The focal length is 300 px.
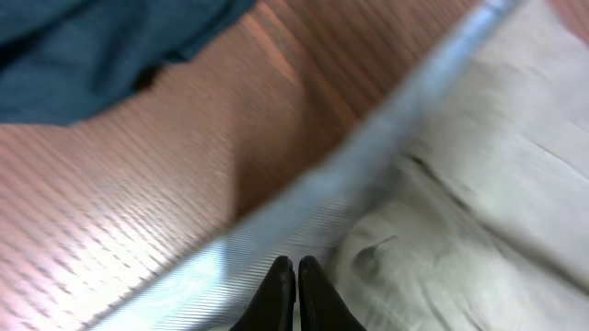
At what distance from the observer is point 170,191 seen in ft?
0.502

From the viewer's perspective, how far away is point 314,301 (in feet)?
0.211

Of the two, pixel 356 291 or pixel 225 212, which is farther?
pixel 356 291

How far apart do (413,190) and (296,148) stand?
85 mm

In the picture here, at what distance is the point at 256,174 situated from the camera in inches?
6.45

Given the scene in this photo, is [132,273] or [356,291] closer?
[132,273]

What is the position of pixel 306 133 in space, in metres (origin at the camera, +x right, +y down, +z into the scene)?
(0.005, -0.018, 0.171)

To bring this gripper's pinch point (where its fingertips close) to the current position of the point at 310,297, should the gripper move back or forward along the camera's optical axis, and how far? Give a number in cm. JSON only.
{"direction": "back", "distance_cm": 2.9}

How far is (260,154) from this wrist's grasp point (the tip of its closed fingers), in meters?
0.082

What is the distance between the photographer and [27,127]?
0.138 metres

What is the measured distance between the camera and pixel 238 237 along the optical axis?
161 mm

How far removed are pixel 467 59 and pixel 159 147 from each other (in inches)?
8.12

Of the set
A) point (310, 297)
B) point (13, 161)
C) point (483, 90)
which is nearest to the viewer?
point (310, 297)

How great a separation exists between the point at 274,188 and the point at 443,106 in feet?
0.423

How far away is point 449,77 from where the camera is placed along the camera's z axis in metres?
0.203

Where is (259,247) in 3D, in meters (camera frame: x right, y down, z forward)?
(-0.021, 0.045, 0.166)

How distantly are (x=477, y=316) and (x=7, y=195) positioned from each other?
0.936 feet

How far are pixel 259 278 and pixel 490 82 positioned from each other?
0.207m

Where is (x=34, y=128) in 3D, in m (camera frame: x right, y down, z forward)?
(-0.124, -0.018, 0.139)

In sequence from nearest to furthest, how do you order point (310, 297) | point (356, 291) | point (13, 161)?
point (310, 297) → point (13, 161) → point (356, 291)

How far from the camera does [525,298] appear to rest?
0.217m

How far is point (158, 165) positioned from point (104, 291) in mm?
66

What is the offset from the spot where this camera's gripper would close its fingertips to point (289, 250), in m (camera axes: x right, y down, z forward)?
(-0.004, 0.015, 0.077)

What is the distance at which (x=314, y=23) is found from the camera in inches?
6.78

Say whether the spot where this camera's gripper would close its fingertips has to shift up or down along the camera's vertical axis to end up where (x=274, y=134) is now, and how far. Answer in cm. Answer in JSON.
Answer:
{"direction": "up", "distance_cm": 5.1}

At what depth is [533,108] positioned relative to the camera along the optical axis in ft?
0.735

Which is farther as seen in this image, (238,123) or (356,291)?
(356,291)
